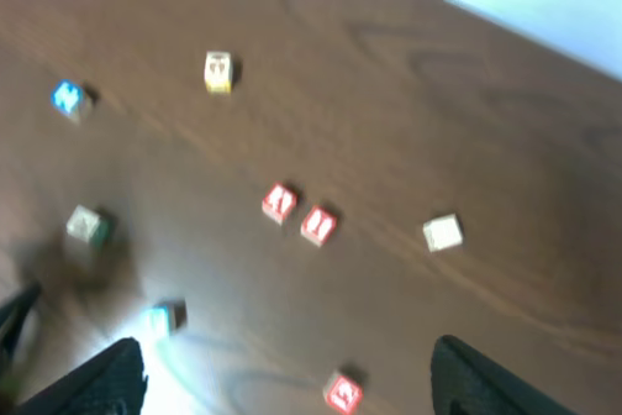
Aiming the tool tip at the red-faced block located at <341, 390> without moving forward requires 6 centimetres to the right and 27 centimetres down.
Centering the tool tip on the red-bordered block located at <319, 224> calls for a sideways translation of 4 centimetres to the right.
Along where the gripper points, the separation between its tips and the red-faced block located at <341, 390> is 24 centimetres.
Looking down the gripper's axis, the fingertips are behind the red-bordered block located at <319, 224> by 34 centimetres.
